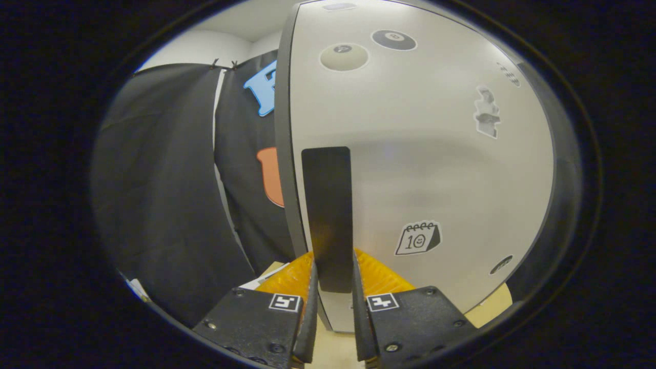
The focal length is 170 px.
[request] Estimate the camera's range to point (x=218, y=168). I need it in centimetres.
[reply] about 77.0 centimetres
[request] What's the distance to the shoe cabinet door at pixel (x=420, y=153) from the camera position (centimetres)?
[reply] about 11.9 centimetres
[request] Quick one: depth of point (x=244, y=168) (centimetres)?
[reply] about 71.8 centimetres
[request] Find the real distance, not the image one, between point (x=218, y=168) and the shoe cabinet door at pixel (x=420, y=153). I need it in centimetres.
[reply] about 96.8 centimetres
[request] Is point (x=391, y=105) less than 20 centimetres away from where the picture was taken? Write 1 for yes and 0 for no.
[reply] 1
[request] What distance is the tall dark handle at pixel (x=328, y=205) from the camera at (centimetres)?
[reply] about 11.4 centimetres
[request] depth check: point (x=224, y=151) vs point (x=435, y=271), which is farther
[reply] point (x=224, y=151)
[request] Identify the one closer to the camera: point (x=371, y=111) or point (x=244, y=205).
[reply] point (x=371, y=111)
